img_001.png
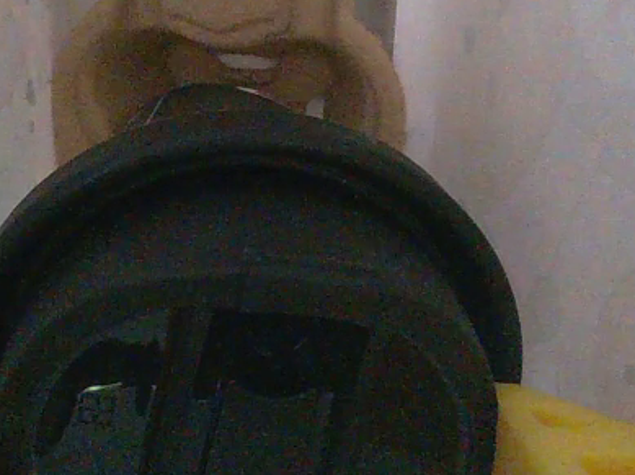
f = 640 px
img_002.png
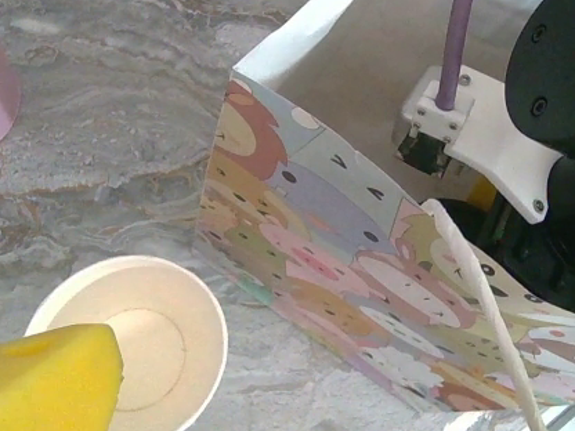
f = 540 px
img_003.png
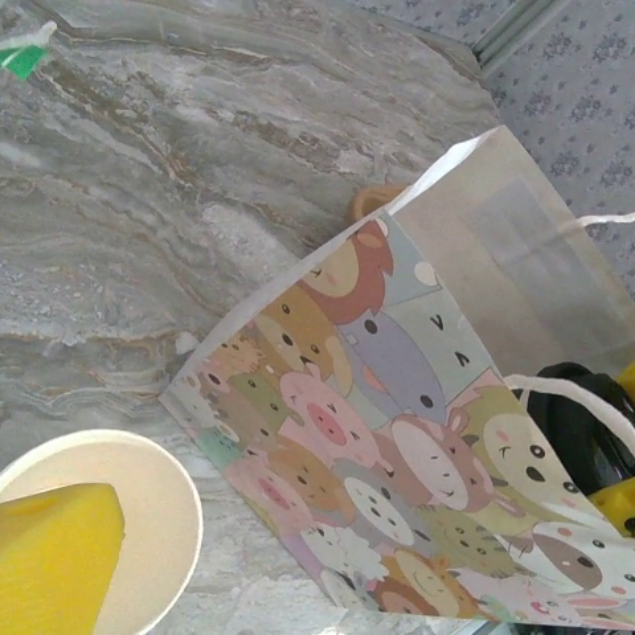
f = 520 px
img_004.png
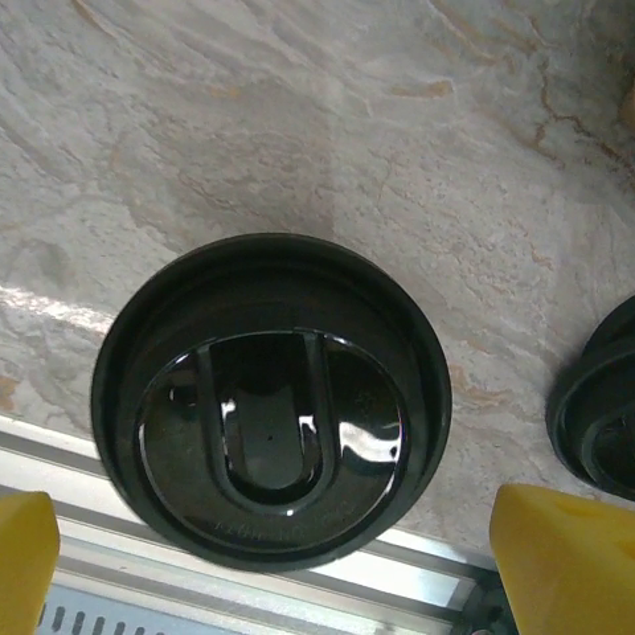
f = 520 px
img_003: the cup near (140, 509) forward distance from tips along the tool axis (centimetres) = 12.0
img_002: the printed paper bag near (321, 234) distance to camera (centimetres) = 23.7
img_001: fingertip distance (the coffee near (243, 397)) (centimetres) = 1.9
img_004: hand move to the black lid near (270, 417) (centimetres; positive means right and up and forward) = -0.1, 0.4, 2.3
